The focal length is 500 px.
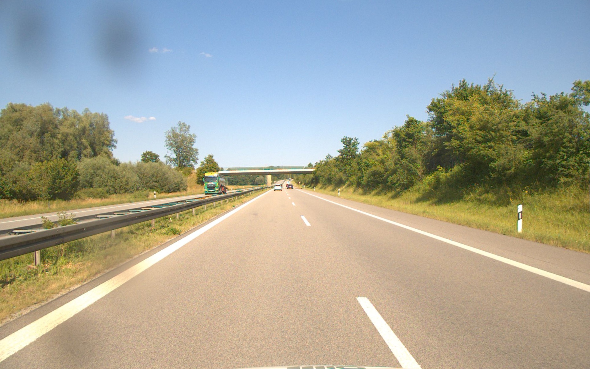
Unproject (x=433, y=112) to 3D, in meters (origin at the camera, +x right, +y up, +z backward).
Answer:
(11.30, 5.54, -41.98)

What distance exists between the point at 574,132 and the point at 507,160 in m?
4.97

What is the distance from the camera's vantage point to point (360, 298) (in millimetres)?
6677

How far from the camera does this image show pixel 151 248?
37.9 feet

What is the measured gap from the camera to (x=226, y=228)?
1720 centimetres

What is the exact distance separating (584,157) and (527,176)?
470 cm

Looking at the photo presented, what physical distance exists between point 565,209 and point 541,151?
4.56 m

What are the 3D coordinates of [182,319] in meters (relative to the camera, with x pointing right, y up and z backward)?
(-1.32, -1.48, -5.58)

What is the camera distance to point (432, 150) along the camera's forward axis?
162ft

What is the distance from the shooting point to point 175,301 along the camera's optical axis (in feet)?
21.3

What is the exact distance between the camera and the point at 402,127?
49031mm

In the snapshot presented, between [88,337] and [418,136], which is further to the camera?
[418,136]

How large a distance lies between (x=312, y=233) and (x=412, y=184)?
31.2m

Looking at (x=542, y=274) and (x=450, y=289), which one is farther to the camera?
(x=542, y=274)

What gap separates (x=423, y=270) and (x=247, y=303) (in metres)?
3.94

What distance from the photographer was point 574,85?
28.3 meters

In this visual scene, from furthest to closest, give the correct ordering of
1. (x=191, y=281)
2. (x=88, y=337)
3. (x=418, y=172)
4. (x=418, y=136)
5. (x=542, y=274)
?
(x=418, y=136), (x=418, y=172), (x=542, y=274), (x=191, y=281), (x=88, y=337)

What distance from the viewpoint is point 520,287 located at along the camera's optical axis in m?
7.47

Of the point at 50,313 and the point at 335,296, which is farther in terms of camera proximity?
the point at 335,296

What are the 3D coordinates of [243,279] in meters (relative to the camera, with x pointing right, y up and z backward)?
(-0.91, -1.50, -8.00)

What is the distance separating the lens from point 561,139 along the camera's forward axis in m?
21.0

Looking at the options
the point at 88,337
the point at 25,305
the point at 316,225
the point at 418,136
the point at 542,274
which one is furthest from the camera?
the point at 418,136

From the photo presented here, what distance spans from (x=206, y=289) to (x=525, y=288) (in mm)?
4730
